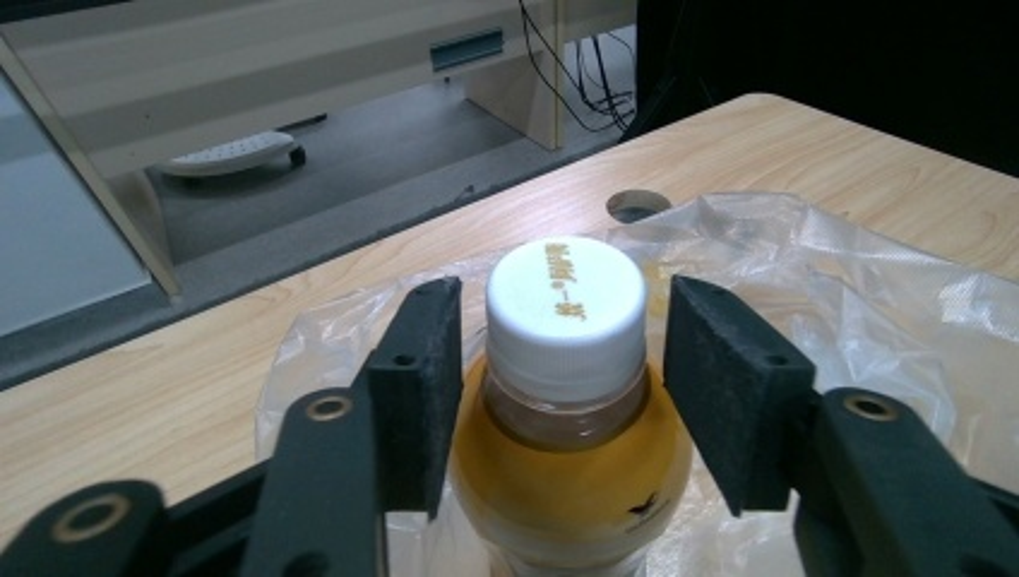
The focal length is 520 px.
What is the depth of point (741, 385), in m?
0.074
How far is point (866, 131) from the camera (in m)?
0.466
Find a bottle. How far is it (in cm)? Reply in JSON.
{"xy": [570, 438], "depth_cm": 8.4}
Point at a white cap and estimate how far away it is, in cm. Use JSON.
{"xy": [568, 354], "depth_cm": 7.4}
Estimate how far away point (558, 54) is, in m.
1.520
